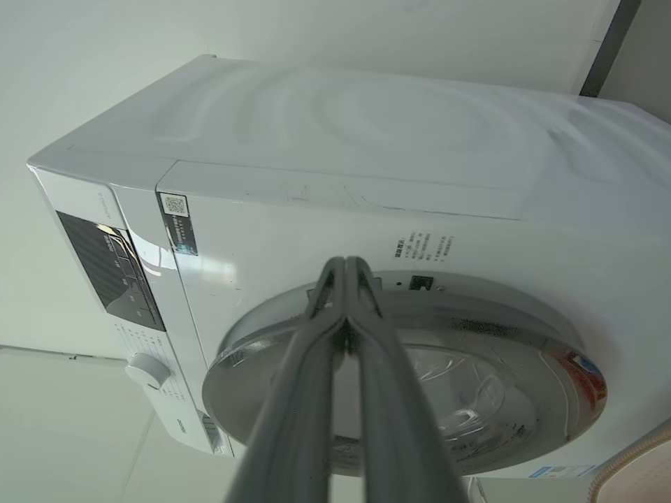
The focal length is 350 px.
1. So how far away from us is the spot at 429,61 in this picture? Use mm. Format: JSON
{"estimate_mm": 741}
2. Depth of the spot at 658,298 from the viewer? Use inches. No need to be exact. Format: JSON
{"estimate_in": 13}
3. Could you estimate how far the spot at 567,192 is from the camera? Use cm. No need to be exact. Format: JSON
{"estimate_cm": 34}
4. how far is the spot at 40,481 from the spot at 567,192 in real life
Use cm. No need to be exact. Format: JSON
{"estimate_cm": 181}
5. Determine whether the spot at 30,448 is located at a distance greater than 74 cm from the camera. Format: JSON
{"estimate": true}
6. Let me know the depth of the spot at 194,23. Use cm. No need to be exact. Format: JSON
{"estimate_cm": 73}
